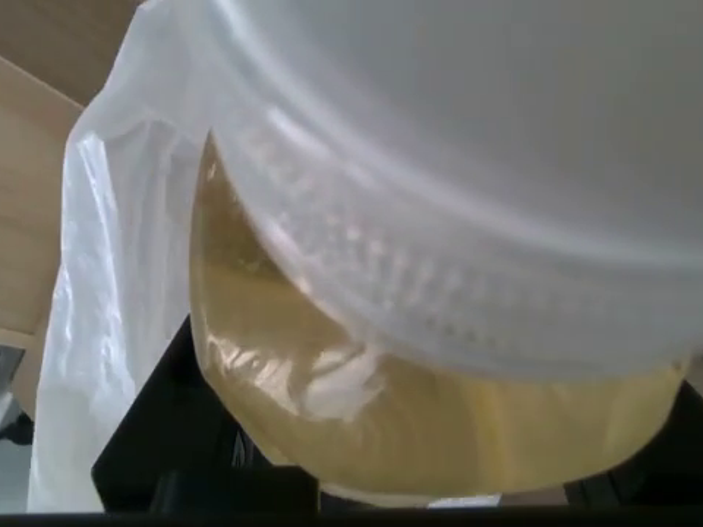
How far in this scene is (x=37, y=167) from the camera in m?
0.504

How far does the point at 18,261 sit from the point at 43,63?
0.214 metres

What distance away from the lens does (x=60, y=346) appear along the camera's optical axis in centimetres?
22.3

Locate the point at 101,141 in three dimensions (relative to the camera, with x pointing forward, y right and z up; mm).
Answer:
(197, -104, 51)

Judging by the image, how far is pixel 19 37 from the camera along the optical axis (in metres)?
0.442

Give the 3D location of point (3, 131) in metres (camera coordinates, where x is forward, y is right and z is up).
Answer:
(0.472, -0.350, 0.133)

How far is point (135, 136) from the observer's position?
19.9 centimetres

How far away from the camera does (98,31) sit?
48.7 centimetres

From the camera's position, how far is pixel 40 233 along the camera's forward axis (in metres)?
0.528

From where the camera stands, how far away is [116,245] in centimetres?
21.1

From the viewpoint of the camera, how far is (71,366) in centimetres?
22.1

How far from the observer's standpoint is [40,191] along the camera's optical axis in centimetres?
51.4

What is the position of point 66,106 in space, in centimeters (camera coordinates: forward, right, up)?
(49.0, -29.7, 16.4)

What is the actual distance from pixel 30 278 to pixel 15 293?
0.022 meters
